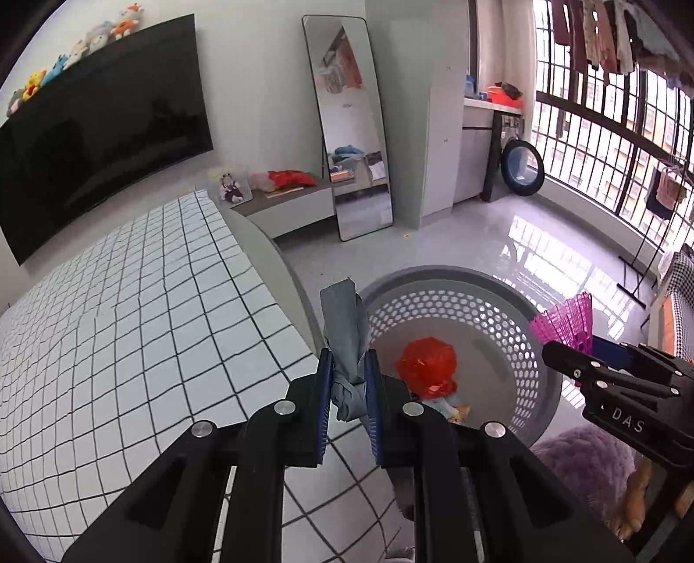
Okay, how far behind the spot at pixel 148,128 does the spot at pixel 254,172 sit?
=> 20.3 in
Okay, how far behind the spot at pixel 297,515 does the spot at pixel 297,325 sit?
=> 5.3 in
Okay, how far behind the spot at pixel 347,161 does the spot at pixel 453,182 sit?
=> 9.0 in
